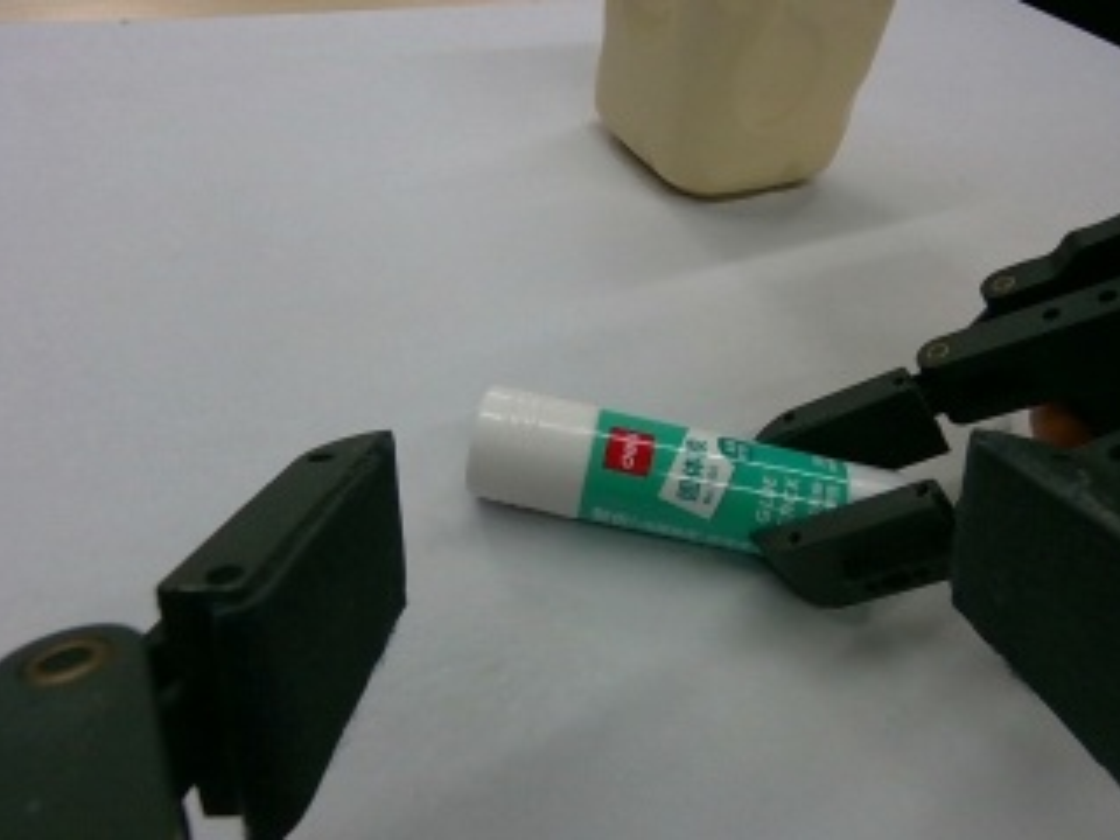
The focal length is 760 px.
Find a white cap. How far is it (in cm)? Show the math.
Position in the image: (533, 428)
Edges: (475, 440), (585, 462)
Span in pixels = √((585 − 475)² + (462 − 440)²) = 112 px
Real span ≈ 2.5 cm
Depth = focal length × real span / span in pixels = 760 × 2.5 / 112 = 17.0 cm
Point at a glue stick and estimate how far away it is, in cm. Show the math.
Position in the image: (572, 460)
Edges: (472, 437), (817, 514)
Span in pixels = √((817 − 472)² + (514 − 437)²) = 353 px
Real span ≈ 7.7 cm
Depth = focal length × real span / span in pixels = 760 × 7.7 / 353 = 16.6 cm
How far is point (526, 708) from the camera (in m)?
0.146
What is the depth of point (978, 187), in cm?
34.2
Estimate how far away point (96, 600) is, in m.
0.148
